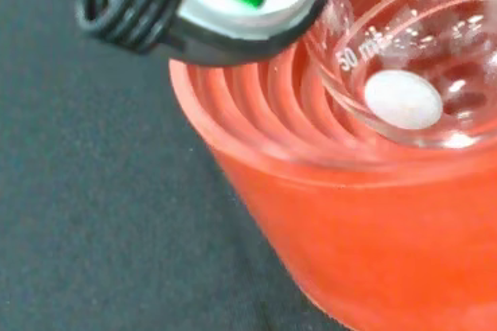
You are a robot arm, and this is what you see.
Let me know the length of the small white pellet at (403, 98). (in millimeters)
It's 14 millimeters long.
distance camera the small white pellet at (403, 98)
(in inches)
Somewhere near 5.5 inches.
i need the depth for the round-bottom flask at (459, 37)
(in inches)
Around 5.5 inches.
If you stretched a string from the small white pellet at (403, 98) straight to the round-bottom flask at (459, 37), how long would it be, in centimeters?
It's about 1.4 centimeters.
